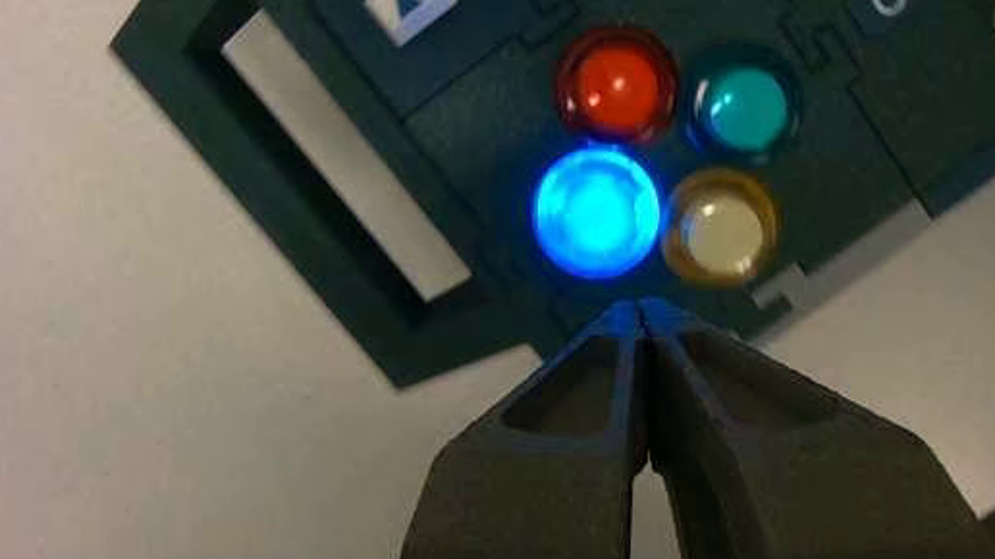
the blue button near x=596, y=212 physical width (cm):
3.4
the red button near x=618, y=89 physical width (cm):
3.1
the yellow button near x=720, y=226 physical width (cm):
2.9
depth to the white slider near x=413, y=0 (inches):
7.7
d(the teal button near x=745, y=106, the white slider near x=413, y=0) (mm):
85
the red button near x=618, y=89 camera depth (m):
0.207
